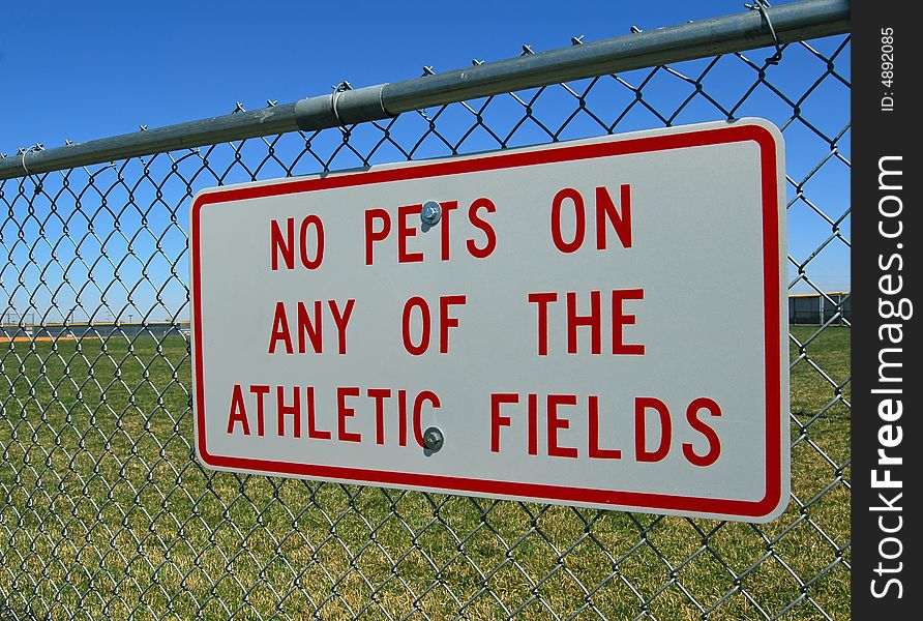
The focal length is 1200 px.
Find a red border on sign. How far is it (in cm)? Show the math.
Location: (523, 161)
Endpoints: (196, 335), (779, 315)
Size in the image = sqrt((779 - 196)^2 + (335 - 315)^2) = 583 px
Real size ≈ 52.0 cm
Distance from the camera = focal length * real size / size in the image = 1200 * 52.0 / 583 = 107.0 cm
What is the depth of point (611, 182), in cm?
107.5
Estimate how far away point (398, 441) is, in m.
1.166
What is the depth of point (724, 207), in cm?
103.3
